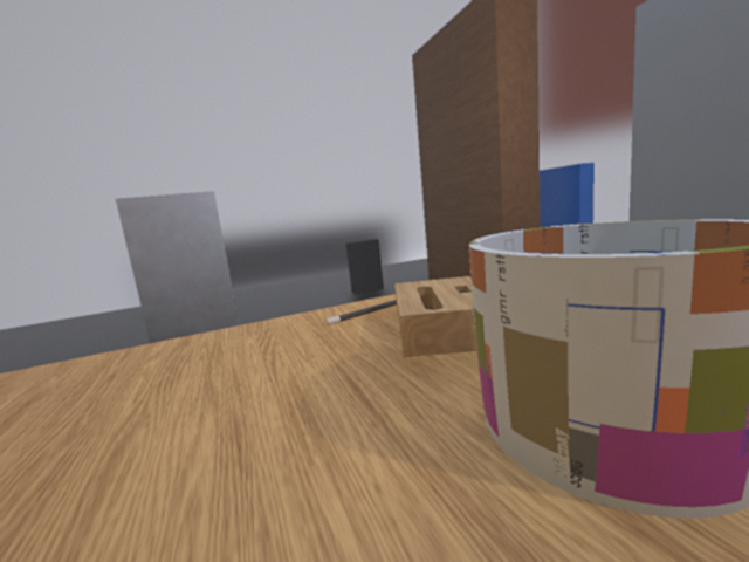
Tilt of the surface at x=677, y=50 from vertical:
0 deg
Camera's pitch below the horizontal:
11 deg
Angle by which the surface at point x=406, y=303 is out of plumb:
90 deg
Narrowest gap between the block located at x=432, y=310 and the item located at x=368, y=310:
1 inch
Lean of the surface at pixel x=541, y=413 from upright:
3 deg
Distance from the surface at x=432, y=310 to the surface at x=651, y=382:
7 inches
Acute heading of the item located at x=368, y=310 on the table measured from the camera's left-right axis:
35 deg
